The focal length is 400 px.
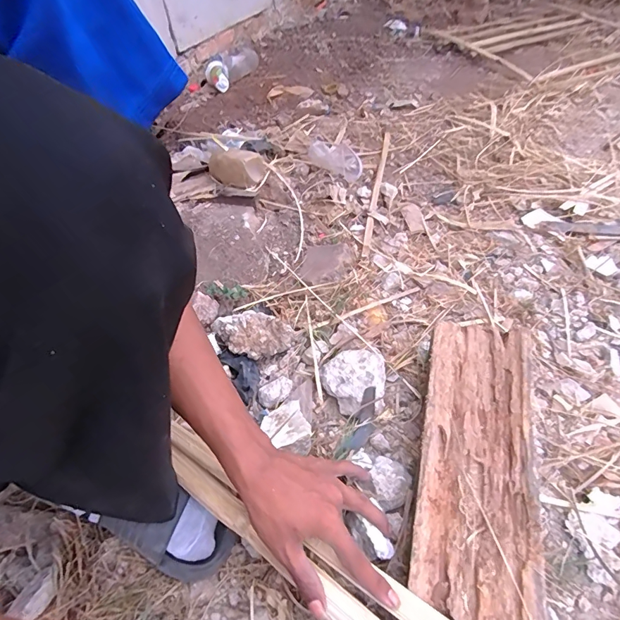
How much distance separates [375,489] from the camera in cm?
43.1

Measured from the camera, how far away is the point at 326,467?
0.402 meters

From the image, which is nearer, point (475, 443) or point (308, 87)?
point (475, 443)

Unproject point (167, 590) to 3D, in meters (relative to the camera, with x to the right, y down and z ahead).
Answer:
(-0.144, 0.283, 0.406)

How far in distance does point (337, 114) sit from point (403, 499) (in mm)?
1055

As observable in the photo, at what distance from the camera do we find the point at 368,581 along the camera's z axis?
335 millimetres

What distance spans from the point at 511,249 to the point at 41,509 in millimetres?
790

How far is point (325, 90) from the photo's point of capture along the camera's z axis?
4.111ft

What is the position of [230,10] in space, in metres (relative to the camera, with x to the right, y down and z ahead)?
(-0.290, -1.094, 1.468)

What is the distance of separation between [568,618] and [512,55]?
1.736m

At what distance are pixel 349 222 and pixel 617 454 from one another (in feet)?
1.803

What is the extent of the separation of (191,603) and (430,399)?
1.041 feet

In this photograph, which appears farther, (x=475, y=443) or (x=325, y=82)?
(x=325, y=82)

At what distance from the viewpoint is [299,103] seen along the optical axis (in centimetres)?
118.9

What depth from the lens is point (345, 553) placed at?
0.341 m

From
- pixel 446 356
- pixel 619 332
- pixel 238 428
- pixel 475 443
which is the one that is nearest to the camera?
pixel 238 428

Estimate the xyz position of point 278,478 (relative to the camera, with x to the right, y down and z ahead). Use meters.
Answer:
(-0.028, 0.150, 0.357)

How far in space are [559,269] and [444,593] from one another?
543 millimetres

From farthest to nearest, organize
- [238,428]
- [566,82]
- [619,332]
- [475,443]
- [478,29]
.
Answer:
[478,29] → [566,82] → [619,332] → [475,443] → [238,428]

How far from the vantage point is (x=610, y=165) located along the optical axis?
2.733 feet

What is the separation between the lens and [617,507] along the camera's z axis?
428mm

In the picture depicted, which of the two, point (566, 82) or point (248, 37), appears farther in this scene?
point (248, 37)

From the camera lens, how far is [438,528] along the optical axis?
1.241 ft
